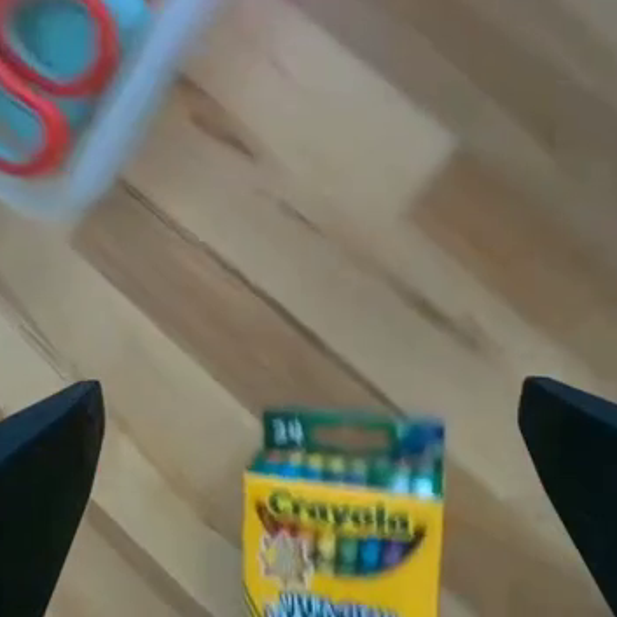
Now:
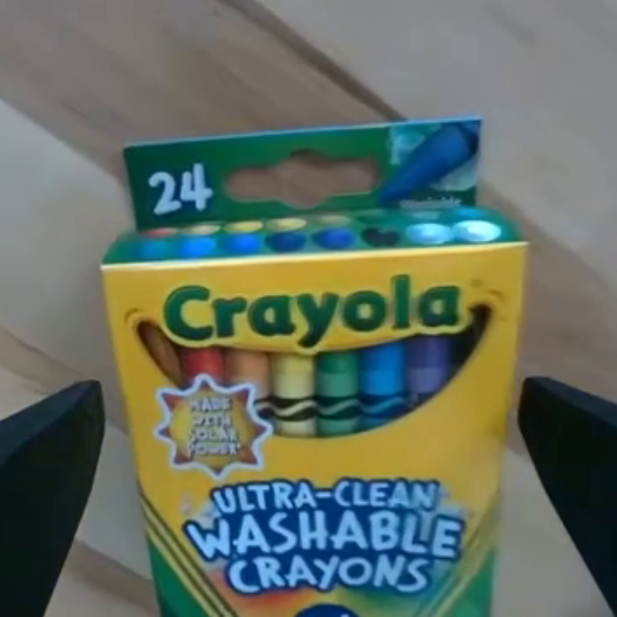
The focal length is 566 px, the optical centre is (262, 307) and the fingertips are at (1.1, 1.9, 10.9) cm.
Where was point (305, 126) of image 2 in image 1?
[356, 408]
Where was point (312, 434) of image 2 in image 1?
[333, 573]
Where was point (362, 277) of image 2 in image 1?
[363, 500]
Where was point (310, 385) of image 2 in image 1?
[333, 548]
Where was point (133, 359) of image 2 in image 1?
[252, 519]
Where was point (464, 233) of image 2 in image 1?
[415, 487]
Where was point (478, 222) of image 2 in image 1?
[425, 482]
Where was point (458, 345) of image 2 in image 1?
[407, 544]
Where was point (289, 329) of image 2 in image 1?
[325, 519]
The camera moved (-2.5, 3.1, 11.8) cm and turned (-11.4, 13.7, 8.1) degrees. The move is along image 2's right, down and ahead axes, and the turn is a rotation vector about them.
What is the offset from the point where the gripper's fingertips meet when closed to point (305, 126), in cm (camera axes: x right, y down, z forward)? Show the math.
In image 1: (356, 408)
Lens distortion: small
Corrected for the turn = (356, 408) rotated by (11.4, -13.7, -8.1) degrees = (224, 289)
Parallax in y = 289 − 126 = 163 px
Pixels from centre = 289 − 307 = -18 px
Depth = (focal length × move down − pixels from centre × move ahead) ÷ parallax = (566 × 3.1 − (-18) × 11.8) ÷ 163 = (1754.6 − (-212.4)) ÷ 163 = 1967 ÷ 163 = 12.1 cm
Right of the camera = (x − centre x) × depth ÷ focal length = (305 − 262) × 12.1 ÷ 566 = 0.9 cm
Down from the camera = (y − centre y) × depth ÷ focal length = (126 − 307) × 12.1 ÷ 566 = -3.9 cm
From the fingertips = (right, down, depth) − fingertips = (0.9, -3.9, 12.1) − (1.1, 1.9, 10.9) = (-0.2, -5.8, 1.2) cm
Would the fingertips close on that exact spot? no
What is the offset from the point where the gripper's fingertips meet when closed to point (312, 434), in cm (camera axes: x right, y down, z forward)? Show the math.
In image 1: (333, 573)
Lens distortion: small
Corrected for the turn = (333, 573) rotated by (11.4, -13.7, -8.1) degrees = (223, 442)
Parallax in x = 223 − 312 = -89 px
Pixels from centre = 223 − 262 = -39 px
Depth = (focal length × move right − pixels from centre × move ahead) ÷ parallax = (566 × (-2.5) − (-39) × 11.8) ÷ (-89) = (-1415 − (-460.2)) ÷ (-89) = -954.8 ÷ (-89) = 10.7 cm
Right of the camera = (x − centre x) × depth ÷ focal length = (312 − 262) × 10.7 ÷ 566 = 0.9 cm
Down from the camera = (y − centre y) × depth ÷ focal length = (434 − 307) × 10.7 ÷ 566 = 2.4 cm
From the fingertips = (right, down, depth) − fingertips = (0.9, 2.4, 10.7) − (1.1, 1.9, 10.9) = (-0.2, 0.5, -0.2) cm
Would the fingertips close on that exact spot? yes
